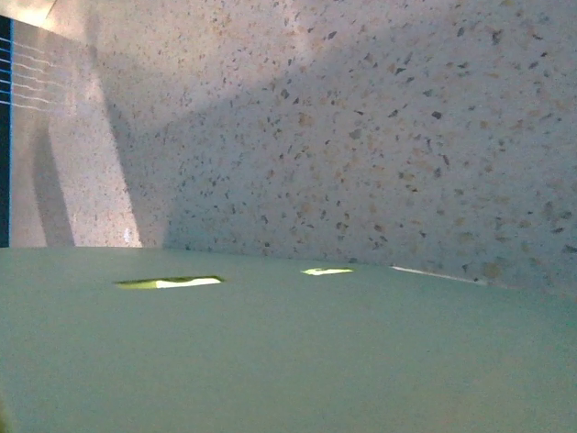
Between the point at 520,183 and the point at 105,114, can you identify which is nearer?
the point at 520,183

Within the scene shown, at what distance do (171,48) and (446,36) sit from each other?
166mm

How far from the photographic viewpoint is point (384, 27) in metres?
0.115

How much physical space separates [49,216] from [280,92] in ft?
1.210

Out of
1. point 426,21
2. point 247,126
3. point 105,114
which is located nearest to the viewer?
point 426,21

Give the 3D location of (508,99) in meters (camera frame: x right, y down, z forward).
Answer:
(0.056, -0.030, 0.091)

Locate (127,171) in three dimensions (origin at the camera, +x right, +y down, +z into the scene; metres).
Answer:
(-0.114, -0.032, 0.254)

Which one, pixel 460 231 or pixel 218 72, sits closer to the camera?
pixel 460 231

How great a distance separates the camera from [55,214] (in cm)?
38.5

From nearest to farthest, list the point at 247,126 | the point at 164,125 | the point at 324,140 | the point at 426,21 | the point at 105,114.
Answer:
the point at 426,21
the point at 324,140
the point at 247,126
the point at 164,125
the point at 105,114

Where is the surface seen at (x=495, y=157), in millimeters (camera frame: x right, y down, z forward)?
(54, -15, 92)

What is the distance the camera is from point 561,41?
83 millimetres

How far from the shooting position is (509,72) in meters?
0.091

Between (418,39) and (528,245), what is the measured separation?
2.61 inches

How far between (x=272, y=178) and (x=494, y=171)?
83 mm

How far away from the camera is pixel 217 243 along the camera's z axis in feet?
0.576

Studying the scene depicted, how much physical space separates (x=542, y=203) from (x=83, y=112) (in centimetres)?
35.6

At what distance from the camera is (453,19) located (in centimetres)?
10.1

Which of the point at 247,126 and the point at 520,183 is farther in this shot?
the point at 247,126

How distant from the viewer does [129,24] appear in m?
0.256

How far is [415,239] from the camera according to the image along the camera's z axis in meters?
0.107

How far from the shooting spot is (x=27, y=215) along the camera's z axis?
0.480 meters

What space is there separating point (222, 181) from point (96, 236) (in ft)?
0.581
